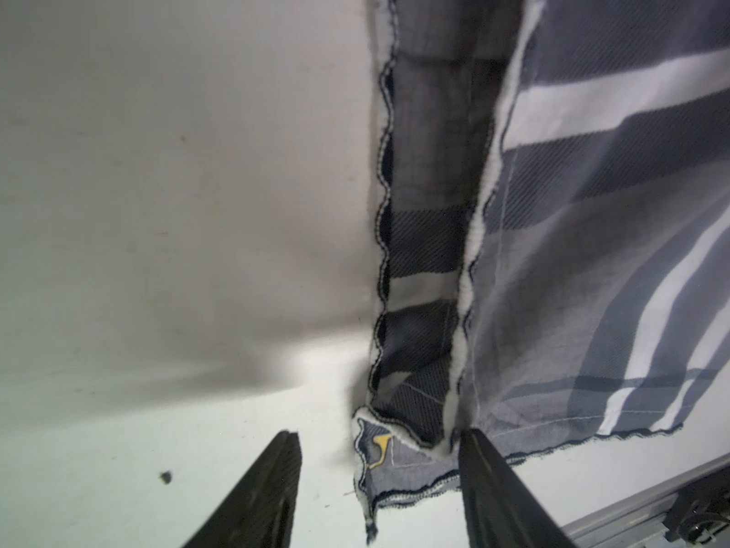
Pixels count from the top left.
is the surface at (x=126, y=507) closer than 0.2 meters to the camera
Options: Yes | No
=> Yes
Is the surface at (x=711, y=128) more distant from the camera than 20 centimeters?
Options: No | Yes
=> No
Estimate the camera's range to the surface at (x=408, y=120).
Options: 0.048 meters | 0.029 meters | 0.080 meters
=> 0.080 meters
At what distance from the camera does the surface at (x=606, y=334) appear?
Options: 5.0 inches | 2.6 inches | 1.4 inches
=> 5.0 inches
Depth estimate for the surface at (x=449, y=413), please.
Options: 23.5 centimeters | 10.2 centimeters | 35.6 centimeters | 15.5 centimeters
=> 10.2 centimeters
